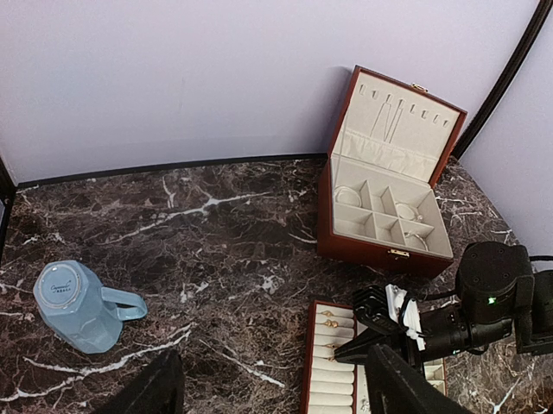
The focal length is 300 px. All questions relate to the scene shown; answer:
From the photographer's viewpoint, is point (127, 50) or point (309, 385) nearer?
point (309, 385)

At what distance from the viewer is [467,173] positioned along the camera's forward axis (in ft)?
2.454

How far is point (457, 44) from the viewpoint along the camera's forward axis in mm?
499

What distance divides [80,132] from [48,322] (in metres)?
0.321

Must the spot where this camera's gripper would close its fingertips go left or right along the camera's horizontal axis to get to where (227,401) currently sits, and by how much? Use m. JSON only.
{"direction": "left", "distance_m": 0.050}

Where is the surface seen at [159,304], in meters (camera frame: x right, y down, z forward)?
(-0.139, 0.123, 0.346)

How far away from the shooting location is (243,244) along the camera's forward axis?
43.3cm

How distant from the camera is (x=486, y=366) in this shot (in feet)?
1.188

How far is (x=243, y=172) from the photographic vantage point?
53.2 centimetres

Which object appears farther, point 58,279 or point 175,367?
point 58,279

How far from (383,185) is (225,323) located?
0.384 metres

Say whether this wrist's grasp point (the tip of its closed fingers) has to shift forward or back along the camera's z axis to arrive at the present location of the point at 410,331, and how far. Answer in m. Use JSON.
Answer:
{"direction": "forward", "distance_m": 0.157}

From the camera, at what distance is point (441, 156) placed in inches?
20.14

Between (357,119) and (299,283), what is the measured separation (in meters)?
0.297

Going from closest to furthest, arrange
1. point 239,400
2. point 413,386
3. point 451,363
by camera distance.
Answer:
point 413,386
point 239,400
point 451,363

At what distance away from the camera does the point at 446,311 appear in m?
0.264

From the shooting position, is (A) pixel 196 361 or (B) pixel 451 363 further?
(B) pixel 451 363

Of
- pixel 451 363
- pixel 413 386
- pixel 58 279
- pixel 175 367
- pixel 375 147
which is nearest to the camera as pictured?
pixel 413 386

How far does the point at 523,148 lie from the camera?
62.3 centimetres

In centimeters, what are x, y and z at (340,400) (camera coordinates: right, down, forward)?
(8.4, 22.6, 29.0)

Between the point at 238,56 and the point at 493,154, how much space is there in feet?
2.640

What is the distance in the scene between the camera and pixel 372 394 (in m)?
0.083

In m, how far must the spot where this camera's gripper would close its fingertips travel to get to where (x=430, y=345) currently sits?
0.244

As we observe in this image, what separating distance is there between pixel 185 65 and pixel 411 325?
1.450ft

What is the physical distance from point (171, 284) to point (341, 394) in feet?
0.841

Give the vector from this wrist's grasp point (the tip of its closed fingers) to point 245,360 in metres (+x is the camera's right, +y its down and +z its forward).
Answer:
(-0.031, 0.129, 0.233)

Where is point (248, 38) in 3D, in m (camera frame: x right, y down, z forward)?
(-0.031, -0.253, 0.392)
